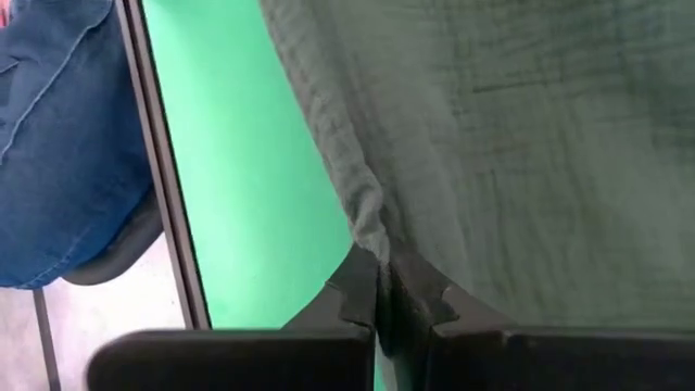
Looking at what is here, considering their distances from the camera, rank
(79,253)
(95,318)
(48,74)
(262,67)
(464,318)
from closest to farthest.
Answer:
(464,318)
(262,67)
(48,74)
(79,253)
(95,318)

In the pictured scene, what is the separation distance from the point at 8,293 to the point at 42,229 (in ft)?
6.827

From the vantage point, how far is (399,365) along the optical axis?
88 mm

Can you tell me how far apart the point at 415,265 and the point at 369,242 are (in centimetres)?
1.8

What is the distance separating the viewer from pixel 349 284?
72 mm

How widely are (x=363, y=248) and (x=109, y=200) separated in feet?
1.700

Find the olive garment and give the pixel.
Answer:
[369, 230]

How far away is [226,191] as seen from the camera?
23.3cm

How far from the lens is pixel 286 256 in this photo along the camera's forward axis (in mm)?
219

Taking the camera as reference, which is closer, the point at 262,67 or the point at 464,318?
the point at 464,318

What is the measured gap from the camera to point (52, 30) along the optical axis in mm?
353

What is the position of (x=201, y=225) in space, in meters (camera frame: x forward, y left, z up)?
(0.240, 0.101, -0.020)

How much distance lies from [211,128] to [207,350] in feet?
0.736

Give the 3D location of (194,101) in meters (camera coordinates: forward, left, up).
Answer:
(0.239, 0.105, 0.065)

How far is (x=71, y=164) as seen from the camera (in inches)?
16.19

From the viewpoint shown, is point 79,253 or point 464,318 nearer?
point 464,318

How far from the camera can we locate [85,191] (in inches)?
17.59

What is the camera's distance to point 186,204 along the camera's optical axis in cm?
24.4
